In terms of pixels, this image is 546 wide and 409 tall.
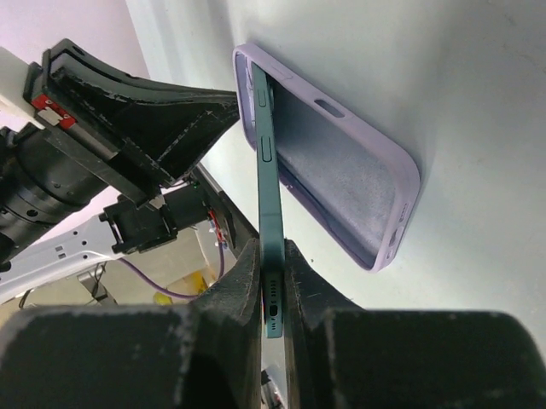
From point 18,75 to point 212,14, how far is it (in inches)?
5.63

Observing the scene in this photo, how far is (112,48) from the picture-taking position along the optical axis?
0.630m

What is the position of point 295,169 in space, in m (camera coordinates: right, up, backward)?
(0.015, 0.021, -0.229)

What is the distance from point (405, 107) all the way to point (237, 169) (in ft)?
0.816

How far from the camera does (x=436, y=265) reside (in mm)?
144

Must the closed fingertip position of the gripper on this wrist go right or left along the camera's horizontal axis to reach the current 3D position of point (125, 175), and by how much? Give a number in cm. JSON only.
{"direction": "left", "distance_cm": 9.4}

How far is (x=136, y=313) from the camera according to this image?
3.4 centimetres

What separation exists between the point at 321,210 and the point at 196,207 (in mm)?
333

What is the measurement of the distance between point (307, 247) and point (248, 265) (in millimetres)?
167

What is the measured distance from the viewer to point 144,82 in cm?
22.6

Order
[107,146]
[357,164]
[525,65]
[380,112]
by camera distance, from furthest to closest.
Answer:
1. [107,146]
2. [357,164]
3. [380,112]
4. [525,65]

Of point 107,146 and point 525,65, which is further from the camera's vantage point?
point 107,146

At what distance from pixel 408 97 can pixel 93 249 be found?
0.449m

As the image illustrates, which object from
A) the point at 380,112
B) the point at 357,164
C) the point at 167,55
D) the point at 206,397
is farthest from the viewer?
the point at 167,55

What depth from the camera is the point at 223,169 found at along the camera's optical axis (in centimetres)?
41.0

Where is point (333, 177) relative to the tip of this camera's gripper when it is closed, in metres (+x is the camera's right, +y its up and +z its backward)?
(0.036, 0.030, -0.041)

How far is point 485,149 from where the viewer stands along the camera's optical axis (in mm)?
104

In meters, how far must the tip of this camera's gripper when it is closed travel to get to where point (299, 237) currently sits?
0.127

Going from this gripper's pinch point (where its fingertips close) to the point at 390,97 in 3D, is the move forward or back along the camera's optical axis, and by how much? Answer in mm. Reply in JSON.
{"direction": "back", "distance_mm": 19}

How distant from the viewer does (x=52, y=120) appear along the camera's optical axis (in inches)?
7.06

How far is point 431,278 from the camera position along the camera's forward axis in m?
0.151

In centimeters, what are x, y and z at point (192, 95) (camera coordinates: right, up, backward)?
(-5.7, 7.3, -23.2)

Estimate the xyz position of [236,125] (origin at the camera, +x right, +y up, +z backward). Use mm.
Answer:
(-34, 69, -304)

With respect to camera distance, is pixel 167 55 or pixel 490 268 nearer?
pixel 490 268

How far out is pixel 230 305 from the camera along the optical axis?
0.074 metres

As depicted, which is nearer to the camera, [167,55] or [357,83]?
[357,83]

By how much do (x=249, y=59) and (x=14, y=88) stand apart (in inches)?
5.11
